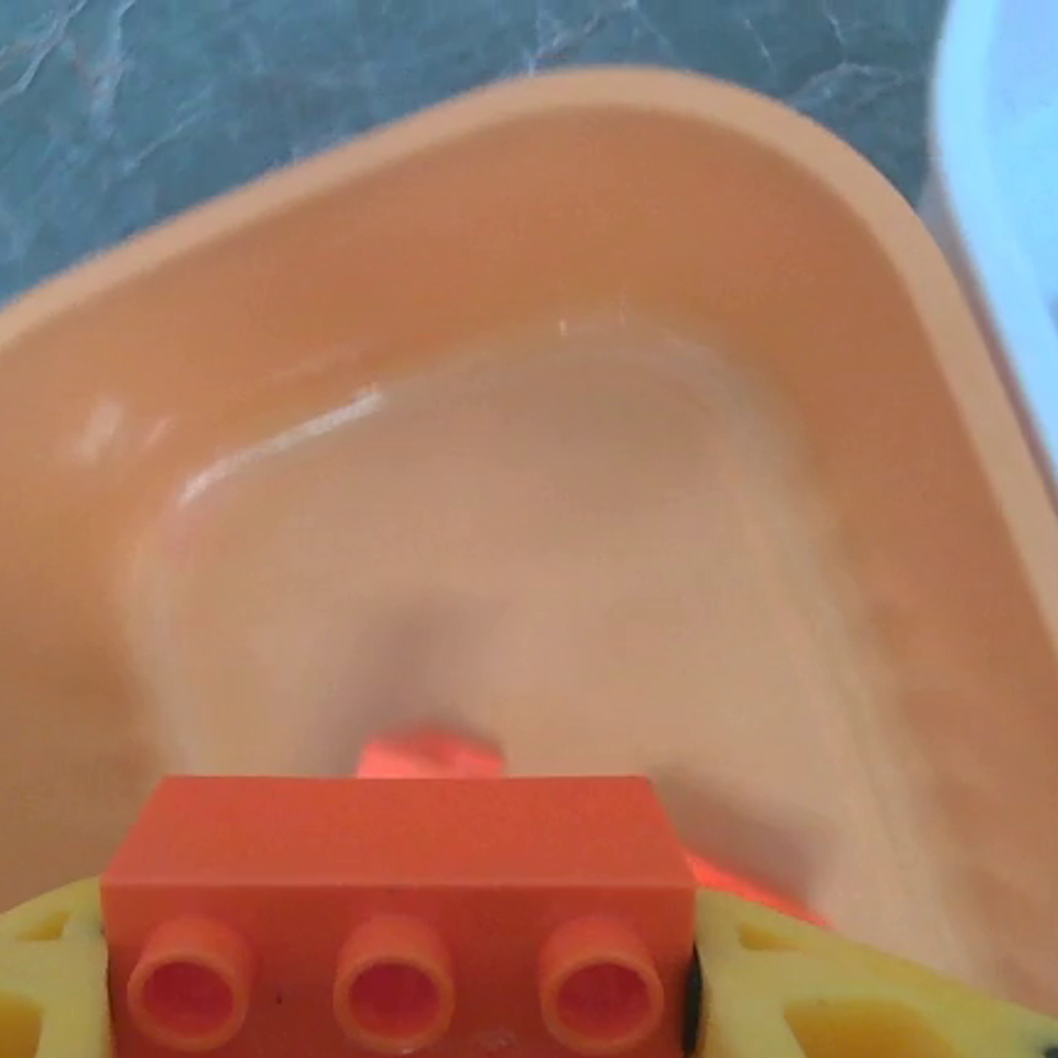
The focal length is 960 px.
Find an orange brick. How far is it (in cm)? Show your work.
Pixel: (375, 978)
Edge pixels: (111, 975), (684, 975)
Size in pixels = 684 - 111 = 573 px
Actual size: about 4.4 cm
Distance = focal length * actual size / size in pixels = 960 * 4.4 / 573 = 7.4 cm
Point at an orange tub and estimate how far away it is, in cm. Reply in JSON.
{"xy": [566, 422], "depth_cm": 18.3}
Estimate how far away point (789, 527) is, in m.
0.171
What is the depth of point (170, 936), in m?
0.072
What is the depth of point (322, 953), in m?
0.070
